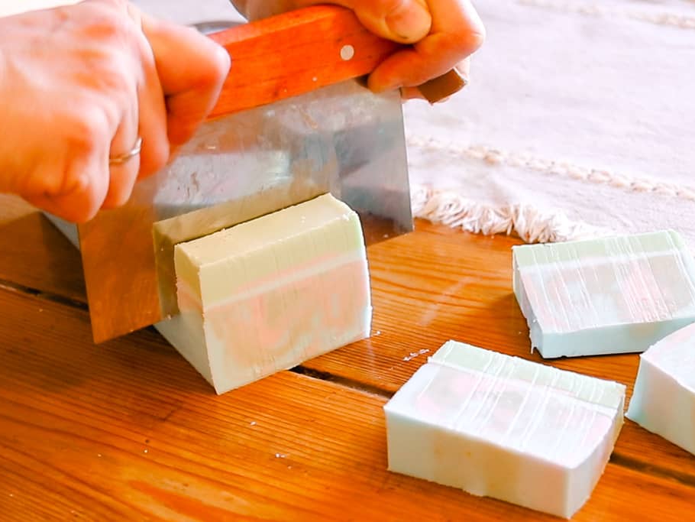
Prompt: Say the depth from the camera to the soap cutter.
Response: 49.3 centimeters

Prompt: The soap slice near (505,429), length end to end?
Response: 7.0 centimeters

